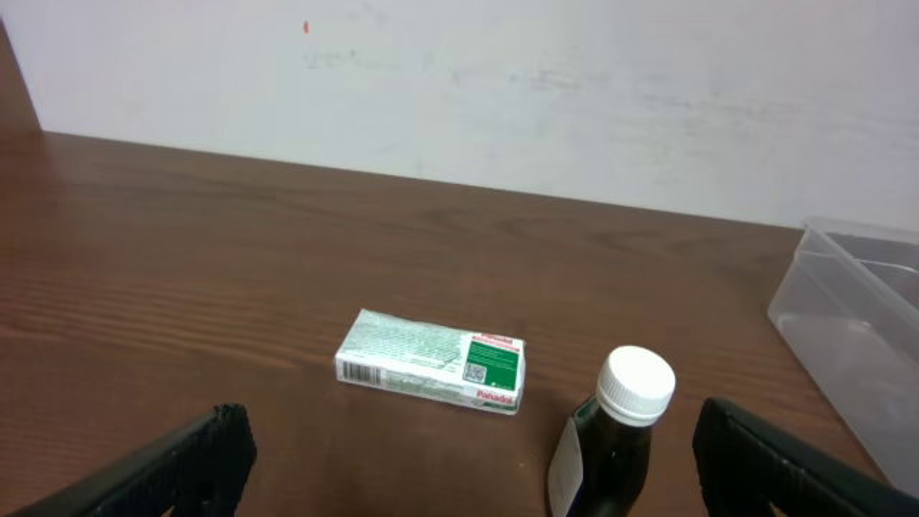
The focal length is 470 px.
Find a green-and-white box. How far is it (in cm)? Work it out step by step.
Position in the image: (422, 359)
Opposite edges: (343, 344), (522, 378)
Apparent size = sqrt((522 - 343)^2 + (378 - 344)^2) = 182 px
True size: about 12.1 cm
Depth = focal length * true size / apparent size = 470 * 12.1 / 182 = 31.2 cm
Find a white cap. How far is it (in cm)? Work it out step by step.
Position in the image: (636, 382)
Opposite edges: (618, 419), (652, 352)
Apparent size = sqrt((652 - 618)^2 + (419 - 352)^2) = 75 px
True size: about 3.3 cm
Depth = focal length * true size / apparent size = 470 * 3.3 / 75 = 20.7 cm
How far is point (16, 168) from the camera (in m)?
0.527
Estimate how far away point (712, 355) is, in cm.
38.7
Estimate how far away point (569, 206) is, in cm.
61.2
